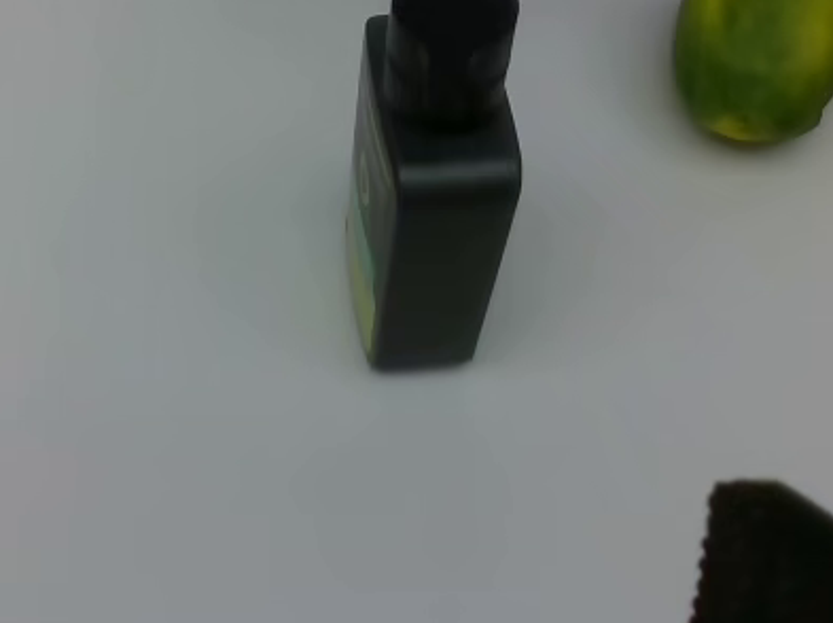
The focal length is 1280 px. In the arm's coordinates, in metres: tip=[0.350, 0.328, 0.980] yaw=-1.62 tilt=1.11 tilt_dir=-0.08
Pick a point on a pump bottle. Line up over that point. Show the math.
Pump bottle: pixel (433, 193)
Where the gripper would land: below the picture
Error right in the picture ≈ 0.047 m
Error up in the picture ≈ 0.165 m
Picture right, in the arm's axes = (cos(yaw), sin(yaw)) = (cos(-1.62), sin(-1.62)) = (-0.049, -0.999)
Picture up, in the arm's axes = (-sin(yaw), cos(yaw)) = (0.999, -0.049)
Move = error right × picture right + error up × picture up = 0.047 × (-0.049, -0.999) + 0.165 × (0.999, -0.049) = (0.163, -0.055) m
Goal = tip + move = (0.350, 0.328) + (0.163, -0.055) = (0.513, 0.273) m
Distance to move = √(0.163² + (-0.055)²) = 0.172 m
Lined up to begin with (within 0.02 m)? 0.172 ≥ 0.02, so no
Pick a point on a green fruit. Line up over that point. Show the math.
Green fruit: pixel (768, 37)
Where the gripper would land: below the picture
Error right in the picture ≈ 0.173 m
Error up in the picture ≈ 0.268 m
Picture right, in the arm's axes = (cos(yaw), sin(yaw)) = (cos(-1.62), sin(-1.62)) = (-0.049, -0.999)
Picture up, in the arm's axes = (-sin(yaw), cos(yaw)) = (0.999, -0.049)
Move = error right × picture right + error up × picture up = 0.173 × (-0.049, -0.999) + 0.268 × (0.999, -0.049) = (0.259, -0.186) m
Goal = tip + move = (0.350, 0.328) + (0.259, -0.186) = (0.609, 0.142) m
Distance to move = √(0.259² + (-0.186)²) = 0.319 m
Lined up to begin with (within 0.02 m)? 0.319 ≥ 0.02, so no
